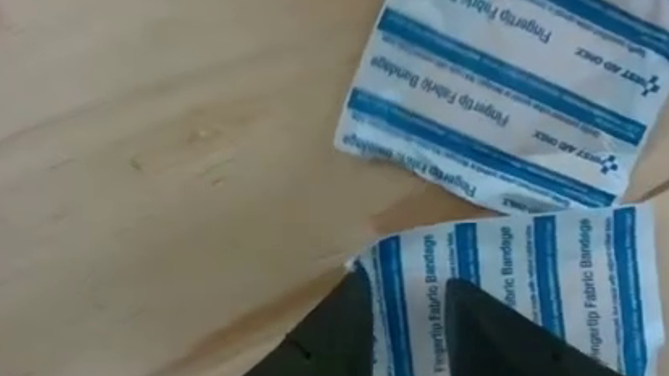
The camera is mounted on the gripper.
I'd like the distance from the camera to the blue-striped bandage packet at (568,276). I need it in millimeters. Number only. 102
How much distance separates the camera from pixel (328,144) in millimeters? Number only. 104
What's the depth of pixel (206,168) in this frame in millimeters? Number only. 106
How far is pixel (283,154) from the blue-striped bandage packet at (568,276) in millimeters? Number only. 62
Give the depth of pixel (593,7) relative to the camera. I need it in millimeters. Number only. 94
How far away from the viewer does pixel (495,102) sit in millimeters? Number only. 98
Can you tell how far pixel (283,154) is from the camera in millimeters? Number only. 105
